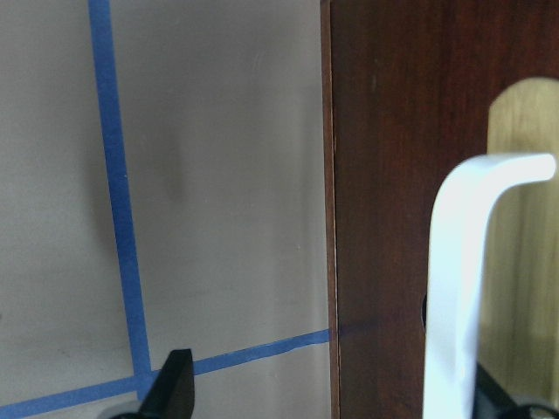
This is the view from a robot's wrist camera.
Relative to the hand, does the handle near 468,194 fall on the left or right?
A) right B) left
A) right
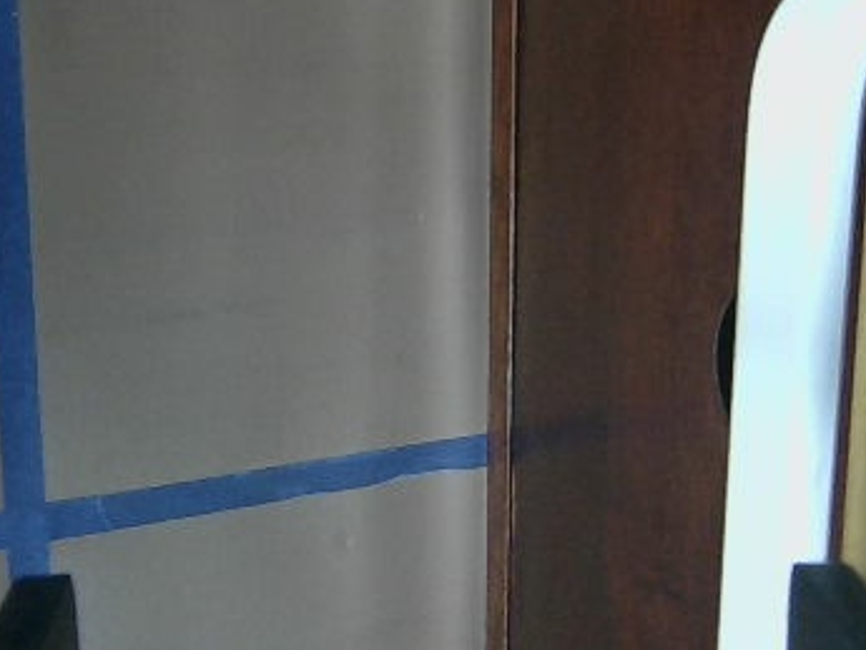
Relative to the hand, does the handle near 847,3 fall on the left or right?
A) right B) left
A) right
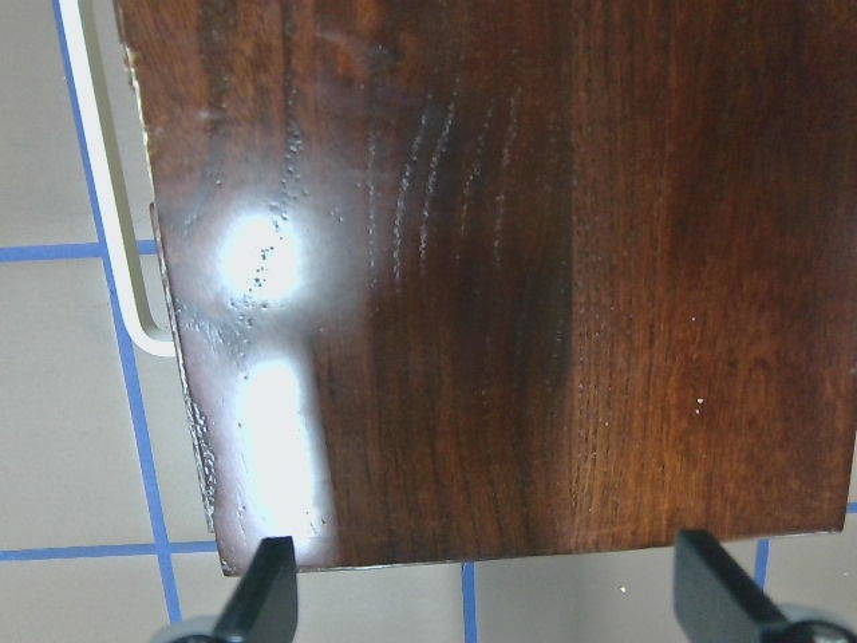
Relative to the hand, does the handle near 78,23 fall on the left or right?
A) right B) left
B) left
